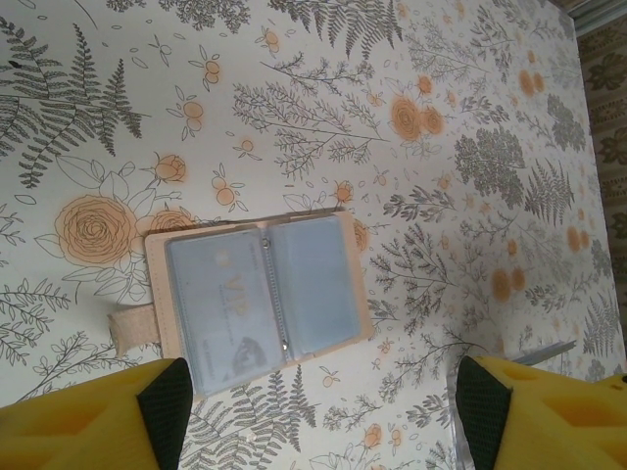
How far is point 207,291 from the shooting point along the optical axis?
23.9cm

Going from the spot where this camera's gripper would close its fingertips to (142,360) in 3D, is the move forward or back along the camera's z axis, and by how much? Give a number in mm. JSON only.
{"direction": "forward", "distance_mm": 125}

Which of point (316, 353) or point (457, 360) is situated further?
point (457, 360)

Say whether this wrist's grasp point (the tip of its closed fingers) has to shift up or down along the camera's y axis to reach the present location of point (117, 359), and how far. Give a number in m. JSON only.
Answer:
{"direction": "down", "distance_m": 0.035}

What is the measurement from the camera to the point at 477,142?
0.45m

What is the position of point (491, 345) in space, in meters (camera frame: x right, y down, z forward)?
(0.189, 0.119, 0.412)

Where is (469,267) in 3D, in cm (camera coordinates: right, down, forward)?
(16.4, 3.4, 40.7)

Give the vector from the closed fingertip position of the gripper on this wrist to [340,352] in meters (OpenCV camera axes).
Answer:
(0.017, 0.058, 0.205)

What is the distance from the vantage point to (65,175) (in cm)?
20.8

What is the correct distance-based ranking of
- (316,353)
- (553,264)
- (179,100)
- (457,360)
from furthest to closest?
(553,264), (457,360), (316,353), (179,100)

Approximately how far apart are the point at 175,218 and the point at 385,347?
0.658 ft

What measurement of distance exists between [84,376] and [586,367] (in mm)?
615

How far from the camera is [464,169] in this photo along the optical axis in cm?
42.4

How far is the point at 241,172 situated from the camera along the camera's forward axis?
269mm

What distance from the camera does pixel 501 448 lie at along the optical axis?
0.240 feet

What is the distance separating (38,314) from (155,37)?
0.595 ft

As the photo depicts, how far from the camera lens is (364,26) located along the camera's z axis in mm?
361

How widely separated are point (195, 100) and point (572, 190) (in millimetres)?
579

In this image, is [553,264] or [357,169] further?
[553,264]

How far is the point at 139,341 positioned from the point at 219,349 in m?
0.05

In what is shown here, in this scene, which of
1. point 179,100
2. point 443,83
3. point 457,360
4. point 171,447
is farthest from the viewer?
point 443,83

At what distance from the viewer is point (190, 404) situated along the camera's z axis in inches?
3.76

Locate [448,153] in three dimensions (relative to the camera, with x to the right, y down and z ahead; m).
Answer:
(0.142, -0.089, 0.411)

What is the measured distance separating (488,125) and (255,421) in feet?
1.38

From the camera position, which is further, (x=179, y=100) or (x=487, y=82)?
(x=487, y=82)

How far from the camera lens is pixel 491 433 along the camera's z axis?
77 millimetres

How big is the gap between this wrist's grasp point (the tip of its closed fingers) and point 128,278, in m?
0.17
